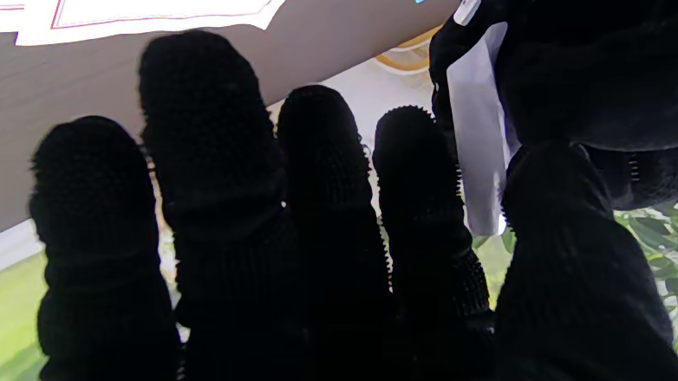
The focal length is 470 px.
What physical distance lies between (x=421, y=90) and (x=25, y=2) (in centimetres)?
45.9

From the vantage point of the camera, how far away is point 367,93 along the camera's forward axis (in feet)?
1.941

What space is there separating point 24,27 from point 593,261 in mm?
292

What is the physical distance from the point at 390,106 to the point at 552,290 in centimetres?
52.6

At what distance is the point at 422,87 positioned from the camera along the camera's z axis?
609 mm

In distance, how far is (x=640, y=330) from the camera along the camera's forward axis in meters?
0.069

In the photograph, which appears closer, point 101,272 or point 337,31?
point 101,272

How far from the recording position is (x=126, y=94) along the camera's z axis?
1.222 ft

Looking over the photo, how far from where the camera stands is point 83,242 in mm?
81

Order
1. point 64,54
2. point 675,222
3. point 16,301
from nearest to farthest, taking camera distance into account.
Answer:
point 64,54 < point 16,301 < point 675,222

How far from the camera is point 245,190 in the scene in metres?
0.078

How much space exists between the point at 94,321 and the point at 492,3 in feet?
0.418

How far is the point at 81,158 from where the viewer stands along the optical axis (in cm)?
7.9

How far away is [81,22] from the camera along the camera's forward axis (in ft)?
0.893

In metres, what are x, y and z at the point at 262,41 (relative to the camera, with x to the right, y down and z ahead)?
(-0.070, -0.136, 0.426)

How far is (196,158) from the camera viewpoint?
0.075m

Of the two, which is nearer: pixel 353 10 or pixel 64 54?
pixel 64 54

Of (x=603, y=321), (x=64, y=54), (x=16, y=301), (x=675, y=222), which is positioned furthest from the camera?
(x=675, y=222)

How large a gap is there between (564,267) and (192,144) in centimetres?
6.3

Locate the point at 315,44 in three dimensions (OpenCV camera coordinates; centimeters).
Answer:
(-2.5, -15.7, 50.1)

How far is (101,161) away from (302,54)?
1.460ft

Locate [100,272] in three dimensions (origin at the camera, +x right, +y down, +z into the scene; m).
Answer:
(-0.042, 0.014, 0.085)
